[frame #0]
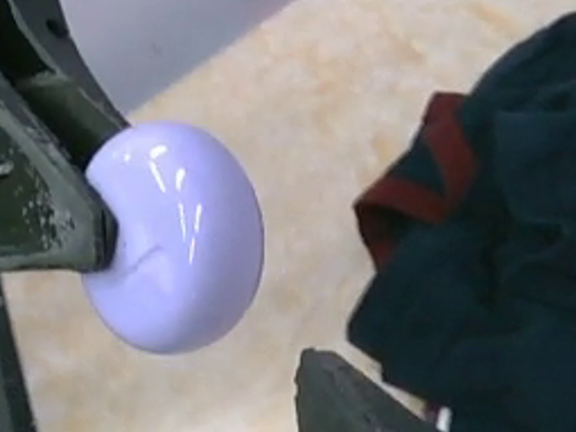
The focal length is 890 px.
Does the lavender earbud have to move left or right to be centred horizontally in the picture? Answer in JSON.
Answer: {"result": "right"}
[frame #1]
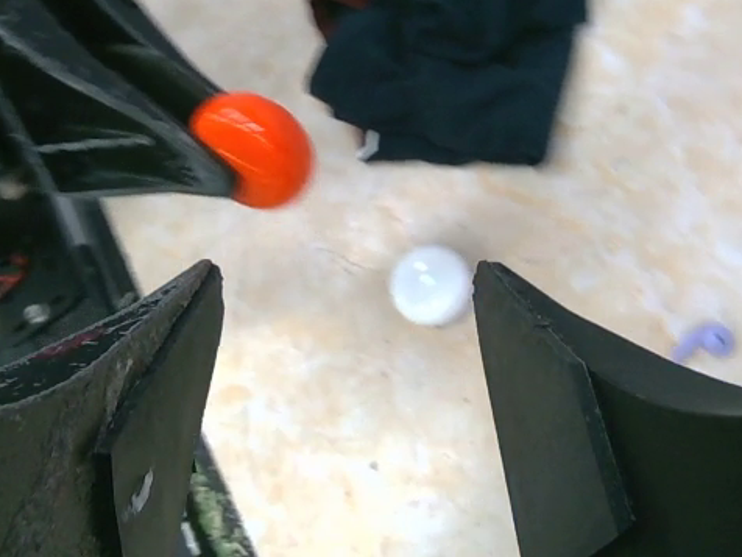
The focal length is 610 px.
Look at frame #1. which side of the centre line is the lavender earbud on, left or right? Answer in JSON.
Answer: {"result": "right"}
